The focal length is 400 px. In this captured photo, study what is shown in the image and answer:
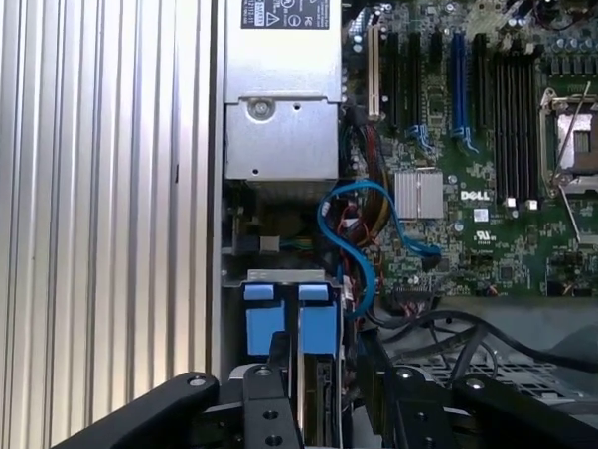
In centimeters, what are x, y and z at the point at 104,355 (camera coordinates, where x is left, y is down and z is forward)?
(17.9, 12.0, 35.6)

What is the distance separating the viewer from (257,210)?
273 millimetres

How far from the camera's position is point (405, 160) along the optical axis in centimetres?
36.2

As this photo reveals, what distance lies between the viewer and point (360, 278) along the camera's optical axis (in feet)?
0.988

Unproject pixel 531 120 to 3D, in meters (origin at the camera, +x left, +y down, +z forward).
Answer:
(-0.215, -0.096, 0.363)

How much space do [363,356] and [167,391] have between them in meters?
0.071

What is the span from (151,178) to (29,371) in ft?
0.694

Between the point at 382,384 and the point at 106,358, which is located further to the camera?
the point at 106,358

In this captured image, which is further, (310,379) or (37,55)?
(37,55)

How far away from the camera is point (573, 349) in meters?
0.301

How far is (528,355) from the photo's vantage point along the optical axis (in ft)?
1.114

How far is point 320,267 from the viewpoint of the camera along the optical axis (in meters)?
0.310

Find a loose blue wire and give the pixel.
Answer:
[364,265]

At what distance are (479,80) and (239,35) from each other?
0.809 ft

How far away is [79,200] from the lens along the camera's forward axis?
36.5cm

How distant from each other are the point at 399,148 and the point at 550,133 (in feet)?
0.465

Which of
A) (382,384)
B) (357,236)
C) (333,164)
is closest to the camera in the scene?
(382,384)

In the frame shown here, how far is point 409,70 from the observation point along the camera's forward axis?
365 millimetres
